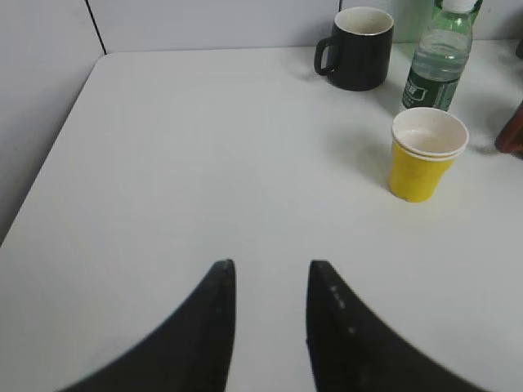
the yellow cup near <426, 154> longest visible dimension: 9.8 centimetres
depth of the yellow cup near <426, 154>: 38.3 centimetres
